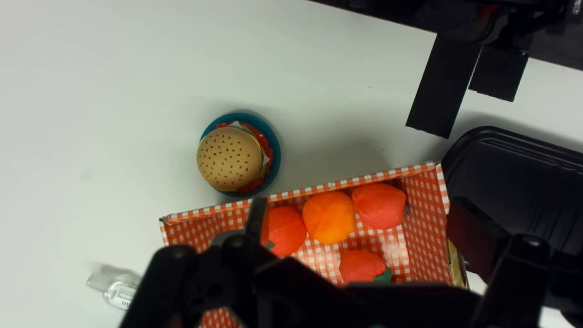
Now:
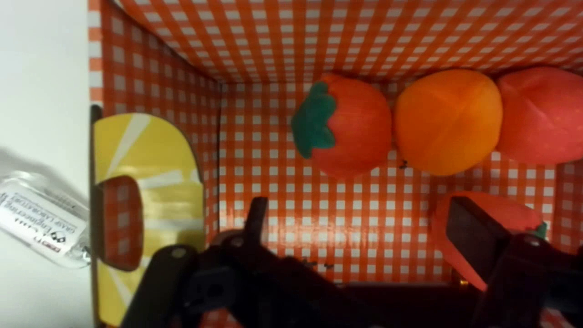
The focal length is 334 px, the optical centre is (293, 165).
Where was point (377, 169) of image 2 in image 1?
[303, 240]
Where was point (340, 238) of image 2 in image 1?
hidden
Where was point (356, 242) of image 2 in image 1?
hidden
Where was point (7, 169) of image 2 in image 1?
[112, 275]
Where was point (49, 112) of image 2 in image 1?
[125, 241]
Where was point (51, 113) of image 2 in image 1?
[127, 241]
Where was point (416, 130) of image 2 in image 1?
[309, 225]
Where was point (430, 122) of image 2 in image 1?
[314, 222]
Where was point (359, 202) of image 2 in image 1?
hidden
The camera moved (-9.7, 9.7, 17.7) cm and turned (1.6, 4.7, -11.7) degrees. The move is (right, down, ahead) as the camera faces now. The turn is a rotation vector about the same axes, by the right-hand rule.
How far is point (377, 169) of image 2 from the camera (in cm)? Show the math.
Same point in image 1: (303, 240)
Lens distortion: small
Corrected for the turn = (303, 240) rotated by (-1.6, -4.7, 11.7) degrees = (259, 248)
Disparity in x = 259 - 377 = -118 px
Pixels from centre = 259 - 293 = -34 px
Depth = (focal length * move right - pixels from centre * move ahead) / disparity = (334 * (-9.7) - (-34) * 17.7) / (-118) = (-3239.8 - (-601.8)) / (-118) = -2638 / (-118) = 22.4 cm
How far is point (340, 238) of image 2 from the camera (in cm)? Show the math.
Same point in image 1: hidden, so can't triangulate
Estimated depth: about 22.7 cm
